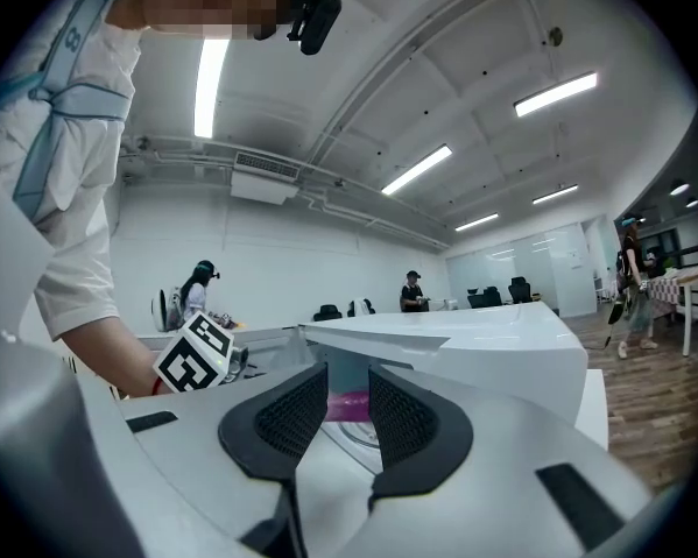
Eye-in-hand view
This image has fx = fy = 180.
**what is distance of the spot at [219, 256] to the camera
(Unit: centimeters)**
The estimated depth of the spot at [219, 256] from the camera is 226 centimeters.

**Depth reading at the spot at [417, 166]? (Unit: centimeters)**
In camera coordinates, the spot at [417, 166] has a depth of 213 centimeters.

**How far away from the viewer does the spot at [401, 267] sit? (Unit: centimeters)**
The distance between the lens and the spot at [401, 267] is 443 centimeters.

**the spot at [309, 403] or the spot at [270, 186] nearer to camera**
Comparing how far the spot at [309, 403] and the spot at [270, 186] are from the camera, the nearer is the spot at [309, 403].

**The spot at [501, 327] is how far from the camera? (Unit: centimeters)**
Along the camera's viewing axis, the spot at [501, 327] is 13 centimeters out.

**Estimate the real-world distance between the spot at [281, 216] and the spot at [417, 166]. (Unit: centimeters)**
The vector from the spot at [281, 216] to the spot at [417, 166] has a length of 234 centimeters.

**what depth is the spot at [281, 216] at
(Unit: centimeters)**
Relative to the camera, the spot at [281, 216] sits at a depth of 290 centimeters.

